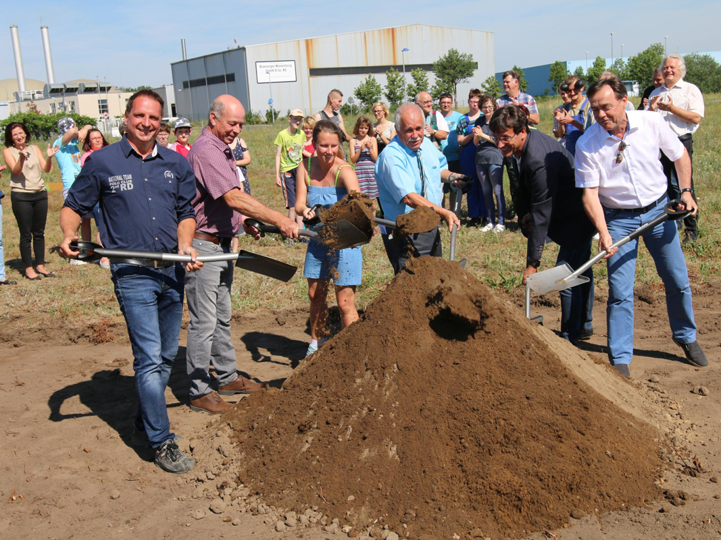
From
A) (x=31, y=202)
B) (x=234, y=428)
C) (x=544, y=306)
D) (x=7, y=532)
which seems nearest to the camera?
(x=7, y=532)

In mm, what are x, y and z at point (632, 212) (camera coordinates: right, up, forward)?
(1996, 420, 4400)

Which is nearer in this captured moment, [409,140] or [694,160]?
[409,140]

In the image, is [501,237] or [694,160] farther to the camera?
[694,160]

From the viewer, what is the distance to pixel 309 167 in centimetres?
502

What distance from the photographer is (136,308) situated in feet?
11.4

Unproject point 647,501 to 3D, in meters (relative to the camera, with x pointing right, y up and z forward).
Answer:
(1.44, -1.16, 3.00)

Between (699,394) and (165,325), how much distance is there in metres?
3.64

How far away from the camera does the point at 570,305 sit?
509 cm

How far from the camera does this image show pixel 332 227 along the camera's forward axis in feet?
13.6

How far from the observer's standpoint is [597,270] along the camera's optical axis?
7099 millimetres

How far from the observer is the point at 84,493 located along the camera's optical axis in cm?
345

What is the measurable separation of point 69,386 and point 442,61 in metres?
53.5

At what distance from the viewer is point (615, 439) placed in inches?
127

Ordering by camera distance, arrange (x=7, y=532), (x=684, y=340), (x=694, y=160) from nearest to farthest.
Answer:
(x=7, y=532) < (x=684, y=340) < (x=694, y=160)

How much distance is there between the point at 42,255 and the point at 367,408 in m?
6.77

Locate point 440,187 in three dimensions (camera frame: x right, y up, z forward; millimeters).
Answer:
(648, 661, 4846)

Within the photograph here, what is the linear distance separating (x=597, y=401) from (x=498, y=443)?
72cm

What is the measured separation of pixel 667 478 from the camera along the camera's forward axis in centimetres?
318

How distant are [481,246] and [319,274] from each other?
4.07m

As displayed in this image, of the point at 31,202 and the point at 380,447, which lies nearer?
the point at 380,447

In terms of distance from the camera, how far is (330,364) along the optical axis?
3.79m

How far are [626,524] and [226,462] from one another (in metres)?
2.19
